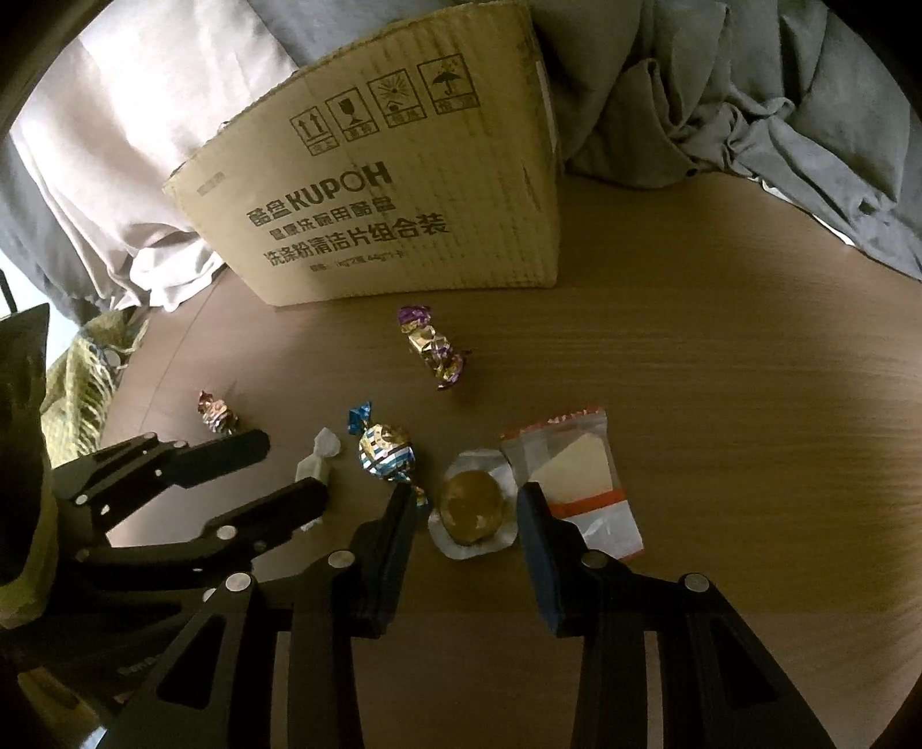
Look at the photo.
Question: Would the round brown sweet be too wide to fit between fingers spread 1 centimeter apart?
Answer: yep

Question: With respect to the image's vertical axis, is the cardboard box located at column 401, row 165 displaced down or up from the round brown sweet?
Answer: up

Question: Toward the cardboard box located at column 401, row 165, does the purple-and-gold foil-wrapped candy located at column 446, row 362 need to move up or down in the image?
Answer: up

